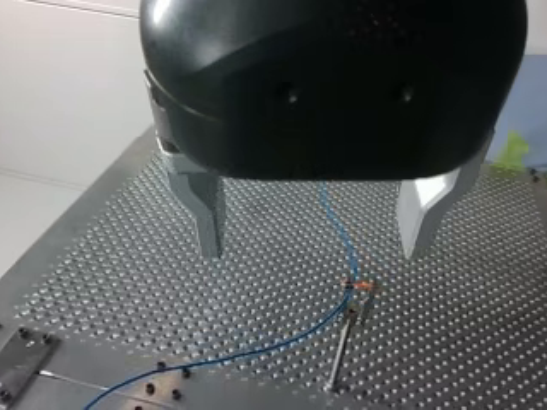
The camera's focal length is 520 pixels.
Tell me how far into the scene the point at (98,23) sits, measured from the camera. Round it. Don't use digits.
Sixty-three inches

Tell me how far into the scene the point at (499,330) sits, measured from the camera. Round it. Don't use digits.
Twenty-seven inches

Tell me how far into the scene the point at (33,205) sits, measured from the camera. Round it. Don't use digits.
Seventy-six inches

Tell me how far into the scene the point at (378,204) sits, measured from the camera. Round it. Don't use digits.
Thirty-six inches

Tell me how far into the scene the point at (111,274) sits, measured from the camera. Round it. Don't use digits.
Twenty-eight inches

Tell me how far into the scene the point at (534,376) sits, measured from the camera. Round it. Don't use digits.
Twenty-five inches

